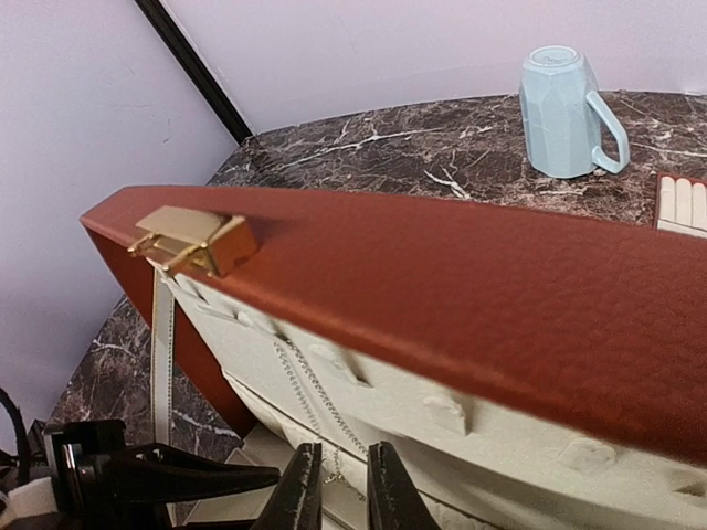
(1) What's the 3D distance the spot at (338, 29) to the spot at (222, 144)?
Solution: 38.7 centimetres.
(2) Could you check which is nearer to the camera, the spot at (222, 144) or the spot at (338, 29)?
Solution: The spot at (338, 29).
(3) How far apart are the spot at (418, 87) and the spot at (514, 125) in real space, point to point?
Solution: 19.7 centimetres.
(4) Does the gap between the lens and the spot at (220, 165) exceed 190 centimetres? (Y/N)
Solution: N.
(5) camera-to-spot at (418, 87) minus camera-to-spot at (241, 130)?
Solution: -24.9 centimetres.
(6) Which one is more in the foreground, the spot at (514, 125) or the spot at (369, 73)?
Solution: The spot at (514, 125).
